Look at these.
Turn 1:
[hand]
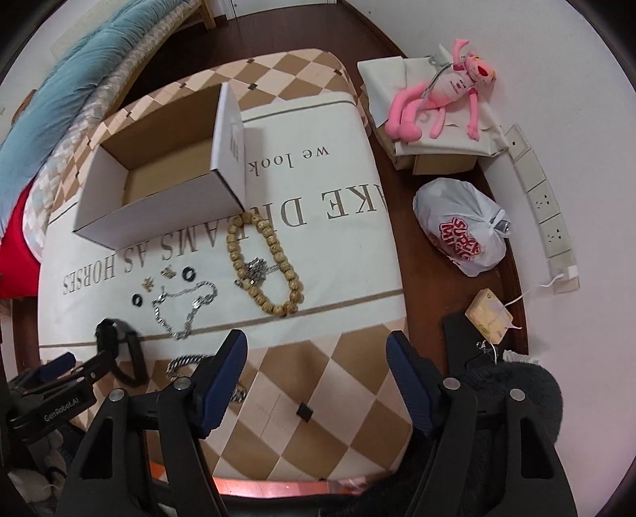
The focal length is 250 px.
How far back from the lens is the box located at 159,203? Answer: Its depth is about 16.3 cm.
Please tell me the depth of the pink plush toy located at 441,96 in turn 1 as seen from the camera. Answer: That's 49.5 cm.
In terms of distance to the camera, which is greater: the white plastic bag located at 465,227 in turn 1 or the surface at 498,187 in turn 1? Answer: That's the surface at 498,187 in turn 1.
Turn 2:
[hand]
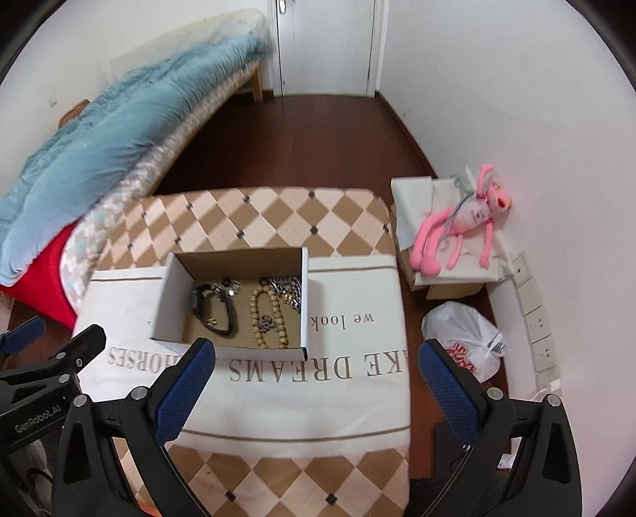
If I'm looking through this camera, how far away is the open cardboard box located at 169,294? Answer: It's 27.0 cm away.
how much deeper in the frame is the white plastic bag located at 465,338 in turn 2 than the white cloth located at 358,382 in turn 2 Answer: Around 30.1 cm deeper.
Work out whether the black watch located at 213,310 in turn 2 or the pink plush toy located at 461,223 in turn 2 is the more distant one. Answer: Farther: the pink plush toy
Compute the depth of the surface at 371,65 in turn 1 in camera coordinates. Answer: Close to 56.8 cm.
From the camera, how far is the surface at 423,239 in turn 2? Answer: I'd say 66.6 cm.
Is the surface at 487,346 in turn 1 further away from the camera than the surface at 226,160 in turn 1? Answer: yes
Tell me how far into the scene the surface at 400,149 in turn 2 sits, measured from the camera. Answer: The depth is 133.0 cm.
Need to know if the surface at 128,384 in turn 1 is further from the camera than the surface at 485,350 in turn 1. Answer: no
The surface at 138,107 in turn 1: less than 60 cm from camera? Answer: yes
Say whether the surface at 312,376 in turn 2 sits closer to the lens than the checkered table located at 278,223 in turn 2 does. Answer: yes
